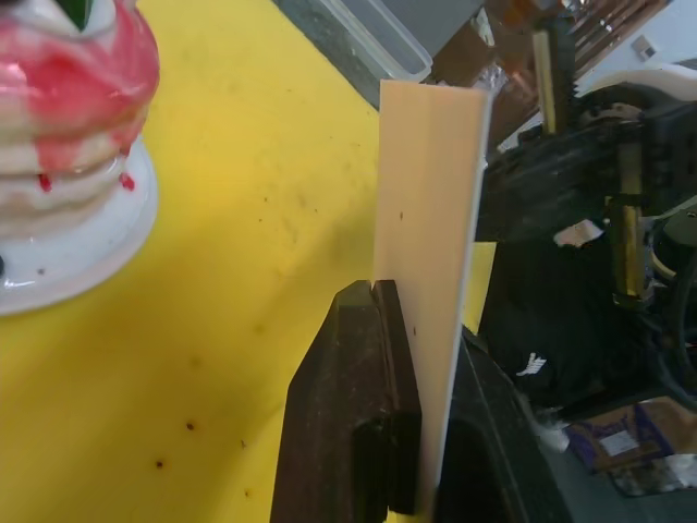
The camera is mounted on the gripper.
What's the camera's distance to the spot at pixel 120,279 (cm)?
About 15.6 cm.

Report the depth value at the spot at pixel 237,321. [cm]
About 17.8 cm.

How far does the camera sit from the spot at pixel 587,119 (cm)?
About 17.5 cm.

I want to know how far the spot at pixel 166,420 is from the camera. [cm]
About 13.9 cm.

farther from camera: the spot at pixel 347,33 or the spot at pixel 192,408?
The spot at pixel 347,33.

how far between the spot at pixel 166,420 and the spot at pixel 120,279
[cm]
About 5.4 cm.

